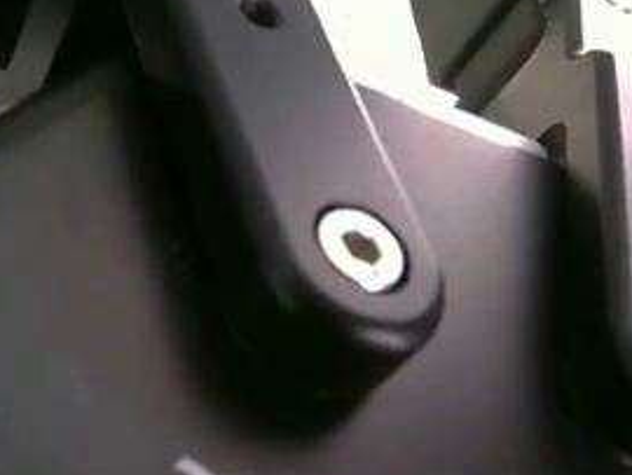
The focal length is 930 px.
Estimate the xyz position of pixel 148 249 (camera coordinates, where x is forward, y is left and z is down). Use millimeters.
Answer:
(75, 13, 1)

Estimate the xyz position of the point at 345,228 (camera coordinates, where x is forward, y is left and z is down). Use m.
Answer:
(0.076, -0.002, -0.001)

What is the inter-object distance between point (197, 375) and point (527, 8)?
10.1 centimetres

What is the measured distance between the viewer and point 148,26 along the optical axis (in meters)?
0.087

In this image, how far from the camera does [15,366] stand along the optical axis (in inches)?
2.50

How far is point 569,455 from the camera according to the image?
3.25 inches

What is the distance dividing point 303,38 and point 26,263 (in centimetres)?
3.6

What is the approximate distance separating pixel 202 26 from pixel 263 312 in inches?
1.11

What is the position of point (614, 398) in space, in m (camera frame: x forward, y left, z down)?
(0.085, -0.028, 0.015)

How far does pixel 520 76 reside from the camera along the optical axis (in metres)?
0.139

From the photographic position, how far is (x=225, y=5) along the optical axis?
0.286ft

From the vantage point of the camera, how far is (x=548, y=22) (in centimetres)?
14.3

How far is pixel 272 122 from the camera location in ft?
0.261

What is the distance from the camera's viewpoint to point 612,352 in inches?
3.38

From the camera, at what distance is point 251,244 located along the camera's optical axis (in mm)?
72

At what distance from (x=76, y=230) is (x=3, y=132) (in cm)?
1.1

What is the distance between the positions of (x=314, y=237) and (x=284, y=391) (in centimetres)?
1.2

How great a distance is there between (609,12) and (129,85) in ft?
0.260
